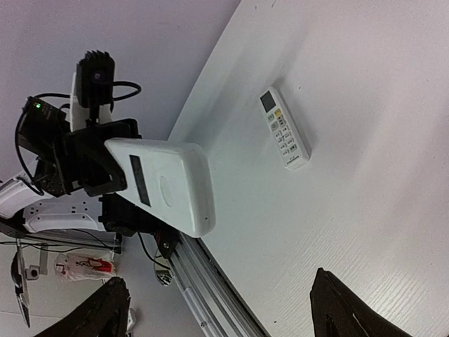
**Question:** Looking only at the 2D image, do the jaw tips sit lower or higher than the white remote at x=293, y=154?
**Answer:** Lower.

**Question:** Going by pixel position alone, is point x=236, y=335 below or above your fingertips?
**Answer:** Below.

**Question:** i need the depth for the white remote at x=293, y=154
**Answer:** Approximately 0.325 m.

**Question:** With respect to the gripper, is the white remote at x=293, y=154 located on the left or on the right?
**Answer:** right

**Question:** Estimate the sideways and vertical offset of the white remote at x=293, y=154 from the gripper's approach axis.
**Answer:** Right by 0.106 m; down by 0.038 m.

